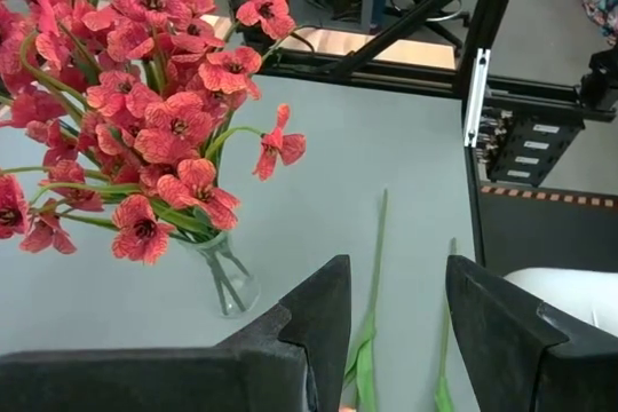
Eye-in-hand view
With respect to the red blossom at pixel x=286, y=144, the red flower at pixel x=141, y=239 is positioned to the left in the frame.
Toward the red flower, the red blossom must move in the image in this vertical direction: down.
